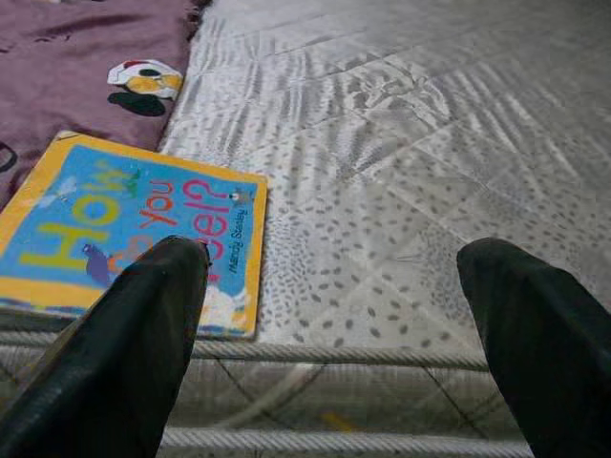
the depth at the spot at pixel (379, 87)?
The depth is 57.1 cm.
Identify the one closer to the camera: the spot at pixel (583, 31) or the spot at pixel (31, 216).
The spot at pixel (31, 216) is nearer the lens.
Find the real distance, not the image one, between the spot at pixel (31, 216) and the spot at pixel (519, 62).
About 80.1 cm apart.
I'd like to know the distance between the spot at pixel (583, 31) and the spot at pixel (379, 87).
Around 70.0 cm.
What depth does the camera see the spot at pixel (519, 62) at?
It's roughly 72.3 cm from the lens.
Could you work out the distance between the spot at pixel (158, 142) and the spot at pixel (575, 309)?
Around 41.1 cm, point to point.
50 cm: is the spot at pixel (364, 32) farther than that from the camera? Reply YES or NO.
YES.
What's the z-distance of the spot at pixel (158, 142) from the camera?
Estimated at 40.9 cm.
